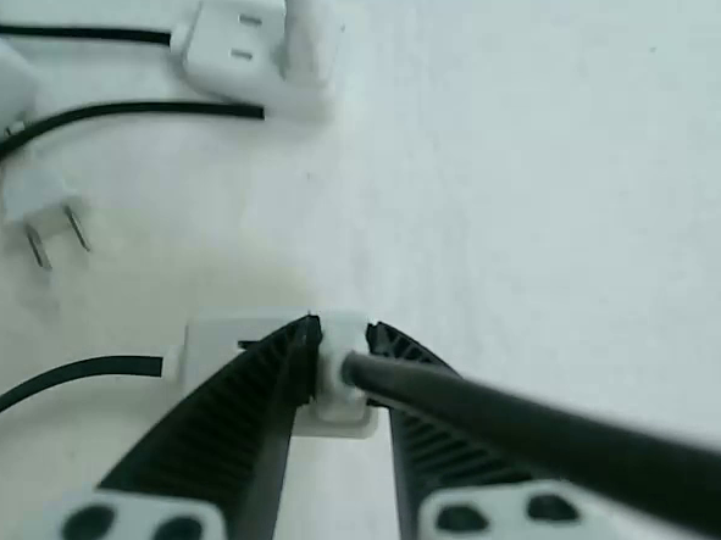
The distance between the lens and the spot at pixel (90, 76) is 18.6cm.
Of the white outlet socket at (253, 48) and the white plug at (342, 396), the camera is farther from the white outlet socket.
In this image, the depth of the loose two-prong plug at (45, 212) is roughly 17.3cm.
The camera is separated from the spot at pixel (188, 160) by 18.5cm.
The depth of the spot at pixel (37, 156) is 18.0cm.
